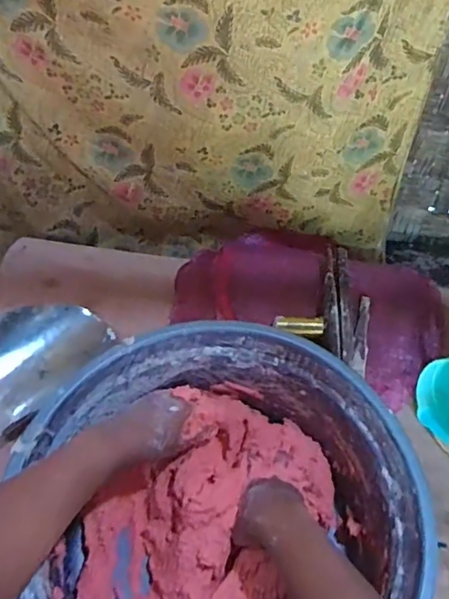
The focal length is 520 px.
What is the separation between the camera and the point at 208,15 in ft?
2.21

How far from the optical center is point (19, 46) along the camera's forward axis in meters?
0.74

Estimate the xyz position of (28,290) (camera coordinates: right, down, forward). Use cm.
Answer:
(-31.3, -1.8, 87.7)

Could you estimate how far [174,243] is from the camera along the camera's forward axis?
105.1 cm

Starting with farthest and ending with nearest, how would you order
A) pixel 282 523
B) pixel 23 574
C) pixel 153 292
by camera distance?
pixel 153 292, pixel 282 523, pixel 23 574

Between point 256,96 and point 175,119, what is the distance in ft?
0.44

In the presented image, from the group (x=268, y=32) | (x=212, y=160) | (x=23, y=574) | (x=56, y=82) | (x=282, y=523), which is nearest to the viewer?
(x=23, y=574)

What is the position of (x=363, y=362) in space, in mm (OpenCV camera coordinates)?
(219, 96, 806)

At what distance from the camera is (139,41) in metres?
0.71

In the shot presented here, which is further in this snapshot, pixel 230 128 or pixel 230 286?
pixel 230 286

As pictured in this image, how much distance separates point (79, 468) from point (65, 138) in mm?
546

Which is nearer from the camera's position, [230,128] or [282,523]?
[282,523]

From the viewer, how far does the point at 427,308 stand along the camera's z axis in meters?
0.85

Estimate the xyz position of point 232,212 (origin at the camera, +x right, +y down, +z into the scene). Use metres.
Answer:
(0.017, -0.162, 0.954)

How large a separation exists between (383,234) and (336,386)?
0.48m

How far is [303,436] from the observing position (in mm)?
713

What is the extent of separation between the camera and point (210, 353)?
0.68 meters

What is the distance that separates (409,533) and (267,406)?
0.25 m

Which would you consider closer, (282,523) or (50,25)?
(282,523)

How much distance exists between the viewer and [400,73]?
763 mm

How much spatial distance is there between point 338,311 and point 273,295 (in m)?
0.13

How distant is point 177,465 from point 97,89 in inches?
21.41

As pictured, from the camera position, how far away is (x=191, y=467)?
0.62 meters
